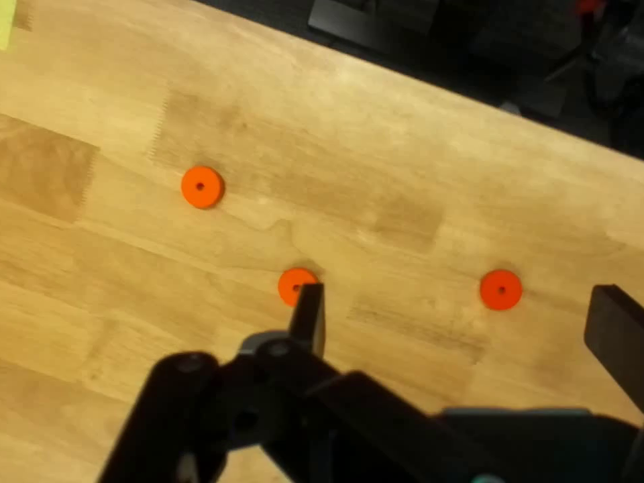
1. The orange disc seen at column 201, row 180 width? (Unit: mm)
Approximately 37mm
